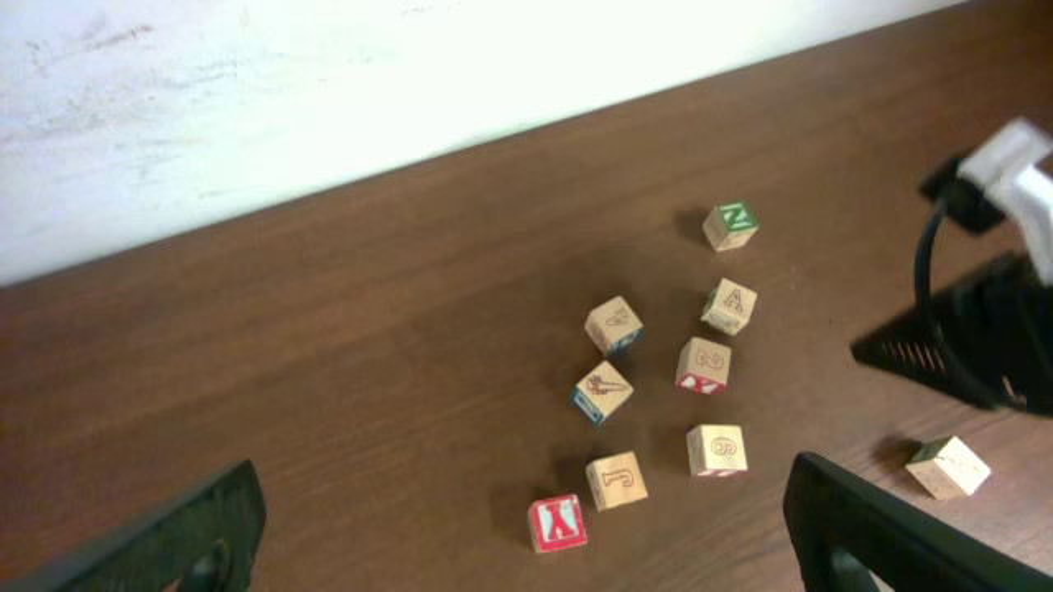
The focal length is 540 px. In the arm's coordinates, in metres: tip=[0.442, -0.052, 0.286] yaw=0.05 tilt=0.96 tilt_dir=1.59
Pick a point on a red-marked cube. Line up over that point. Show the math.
Red-marked cube: at (556, 525)
Spot straight below the gripper: (499, 561)
Offset right in the picture: about 0.035 m
Offset up in the picture: about 0.020 m
Picture right, in the arm's axes = (cos(yaw), sin(yaw)) = (cos(0.05), sin(0.05)) = (0.999, 0.050)
Picture up, in the arm's axes = (-sin(yaw), cos(yaw)) = (-0.050, 0.999)
Move = offset right * picture right + offset up * picture up = 0.035 * (0.999, 0.050) + 0.020 * (-0.050, 0.999) = (0.034, 0.022) m
Target = tip + move = (0.442, -0.052) + (0.034, 0.022) = (0.476, -0.030) m
Length of the move = sqrt(0.034^2 + 0.022^2) = 0.040 m
Already lined up (within 0.02 m)? 0.040 >= 0.02, so no
